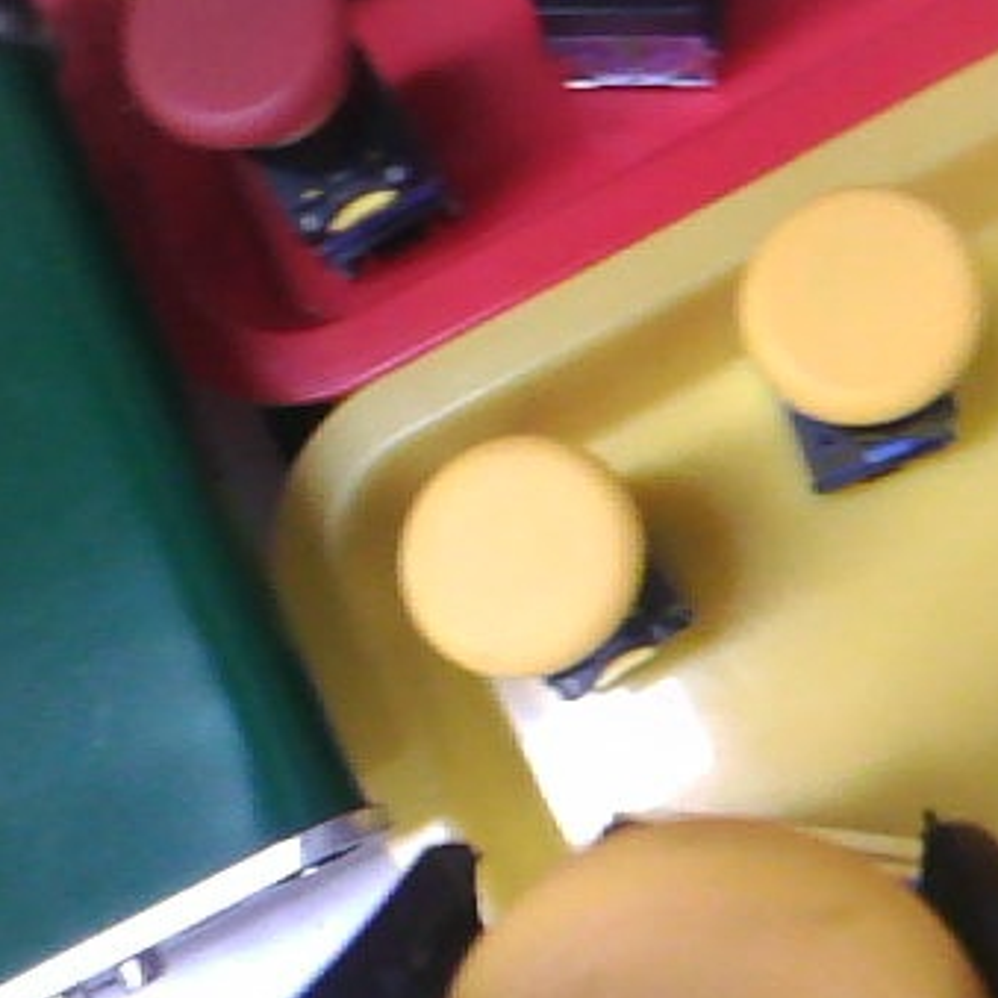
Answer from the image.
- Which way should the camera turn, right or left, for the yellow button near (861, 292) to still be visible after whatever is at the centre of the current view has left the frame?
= right
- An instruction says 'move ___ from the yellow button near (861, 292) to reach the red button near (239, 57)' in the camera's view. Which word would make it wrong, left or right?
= right
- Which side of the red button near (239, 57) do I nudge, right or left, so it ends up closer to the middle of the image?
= left
